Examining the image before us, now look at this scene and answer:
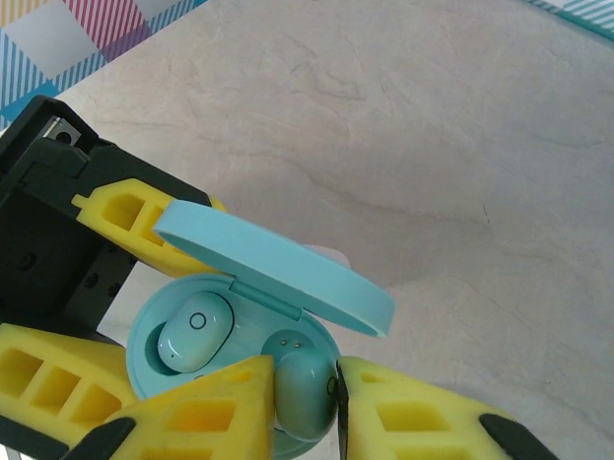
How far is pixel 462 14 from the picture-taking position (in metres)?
0.49

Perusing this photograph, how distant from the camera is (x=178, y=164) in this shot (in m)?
0.45

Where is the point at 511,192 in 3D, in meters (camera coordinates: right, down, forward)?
(0.197, -0.036, 0.374)

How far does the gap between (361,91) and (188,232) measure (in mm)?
426

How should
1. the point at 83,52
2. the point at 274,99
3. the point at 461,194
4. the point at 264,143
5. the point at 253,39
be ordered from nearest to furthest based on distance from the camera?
1. the point at 461,194
2. the point at 264,143
3. the point at 274,99
4. the point at 253,39
5. the point at 83,52

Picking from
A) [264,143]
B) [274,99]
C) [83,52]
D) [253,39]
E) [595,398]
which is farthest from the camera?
[83,52]

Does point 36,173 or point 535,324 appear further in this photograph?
point 535,324

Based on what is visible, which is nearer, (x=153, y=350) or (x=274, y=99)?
(x=153, y=350)

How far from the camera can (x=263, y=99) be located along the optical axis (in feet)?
1.56

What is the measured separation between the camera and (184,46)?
1.788 feet

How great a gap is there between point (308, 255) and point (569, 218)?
0.37 meters

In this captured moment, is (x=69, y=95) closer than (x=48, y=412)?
No

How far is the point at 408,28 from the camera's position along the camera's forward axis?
1.632ft

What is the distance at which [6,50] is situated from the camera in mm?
521

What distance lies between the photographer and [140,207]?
11.8 centimetres

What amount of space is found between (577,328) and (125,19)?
27.50 inches

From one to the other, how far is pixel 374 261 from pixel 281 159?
0.16 metres

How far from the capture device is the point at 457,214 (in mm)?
372

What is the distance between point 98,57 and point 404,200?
1.758 feet

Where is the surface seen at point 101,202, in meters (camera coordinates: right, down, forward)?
(-0.061, -0.008, 0.113)

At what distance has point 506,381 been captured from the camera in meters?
0.30

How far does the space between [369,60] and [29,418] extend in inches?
19.15

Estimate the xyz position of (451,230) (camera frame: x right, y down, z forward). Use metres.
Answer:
(0.136, 0.001, 0.365)
